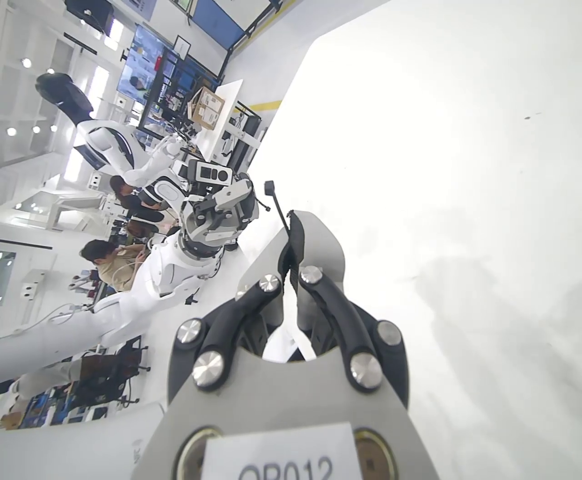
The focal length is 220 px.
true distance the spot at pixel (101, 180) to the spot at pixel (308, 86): 690 centimetres
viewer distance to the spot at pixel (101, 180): 516 centimetres
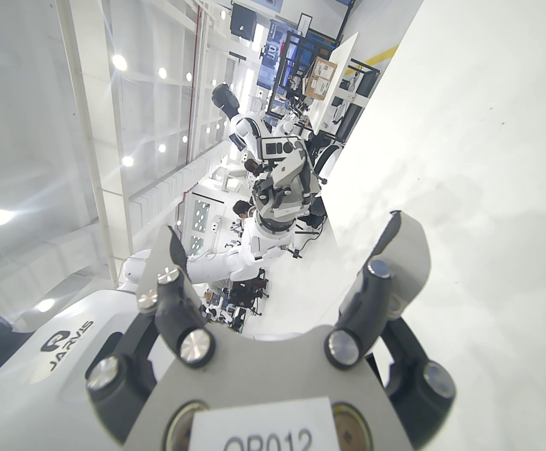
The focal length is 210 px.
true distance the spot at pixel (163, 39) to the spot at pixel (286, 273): 508 centimetres
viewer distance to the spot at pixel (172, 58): 413 centimetres
